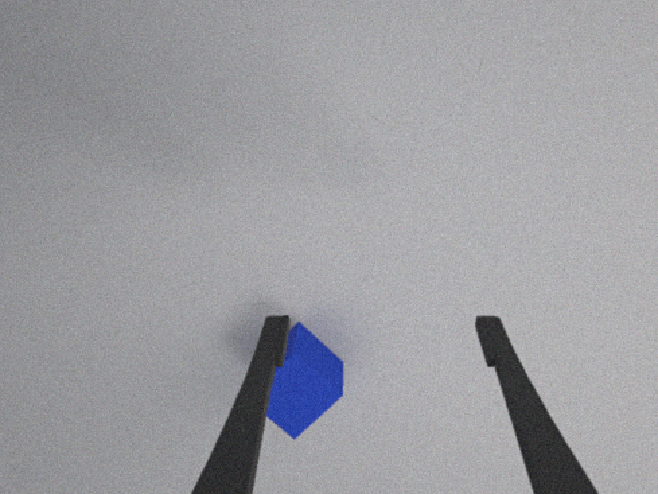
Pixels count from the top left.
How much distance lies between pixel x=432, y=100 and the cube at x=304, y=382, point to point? 13.8 cm.
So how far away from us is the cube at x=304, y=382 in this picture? 21.5 cm.
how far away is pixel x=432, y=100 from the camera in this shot 20.8 cm.
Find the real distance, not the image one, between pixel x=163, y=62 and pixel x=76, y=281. 11.2 cm.
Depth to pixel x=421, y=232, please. 22.6 cm.
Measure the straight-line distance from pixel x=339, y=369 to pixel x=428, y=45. 15.6 cm.
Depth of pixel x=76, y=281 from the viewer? 23.9 cm.
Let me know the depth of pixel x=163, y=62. 20.8 cm.
